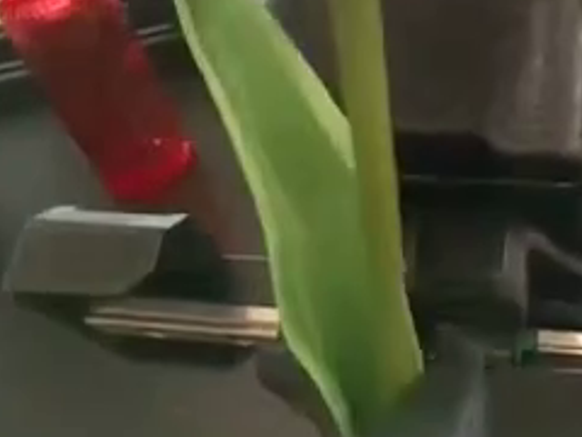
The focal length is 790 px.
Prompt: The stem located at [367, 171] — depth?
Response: About 83 millimetres

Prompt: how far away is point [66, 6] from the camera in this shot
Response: About 394 millimetres

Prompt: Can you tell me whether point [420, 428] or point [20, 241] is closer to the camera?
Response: Point [420, 428]

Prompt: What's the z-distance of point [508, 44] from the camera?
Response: About 97 millimetres

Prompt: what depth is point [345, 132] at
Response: About 86 millimetres

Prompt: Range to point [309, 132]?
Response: About 86 millimetres

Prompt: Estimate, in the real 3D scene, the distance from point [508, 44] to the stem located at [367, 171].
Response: About 29 millimetres

